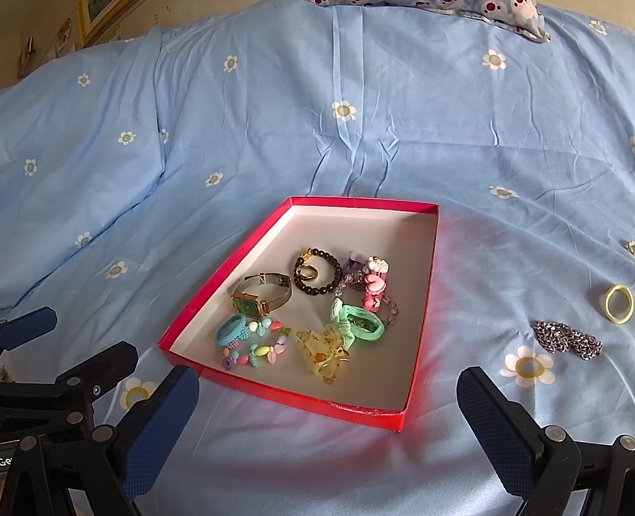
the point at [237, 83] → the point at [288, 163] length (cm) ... 25.9
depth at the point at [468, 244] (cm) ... 33.0
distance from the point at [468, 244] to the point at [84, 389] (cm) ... 36.8
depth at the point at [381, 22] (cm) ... 49.4
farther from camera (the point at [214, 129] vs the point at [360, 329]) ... point at [214, 129]
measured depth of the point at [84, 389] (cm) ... 9.4
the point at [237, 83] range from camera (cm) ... 63.1
